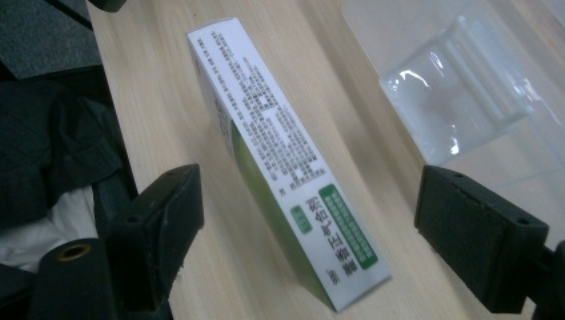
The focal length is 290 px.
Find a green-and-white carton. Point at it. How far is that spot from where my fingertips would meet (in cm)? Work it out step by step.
Where the fingertips would meet: pixel (304, 176), depth ≈ 11.2 cm
Green-and-white carton: pixel (340, 267), depth ≈ 11.3 cm
Ahead = object depth - fingertip depth = 11.3 - 11.2 = 0.1 cm
Right of the fingertips ≈ 1.4 cm
Down from the fingertips ≈ 3.5 cm
Total distance = sqrt(ahead^2 + right^2 + down^2) = sqrt(0.1^2 + 1.4^2 + 3.5^2) = 3.8 cm
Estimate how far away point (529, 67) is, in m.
0.28
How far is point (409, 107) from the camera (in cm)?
18.0
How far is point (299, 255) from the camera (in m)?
0.13
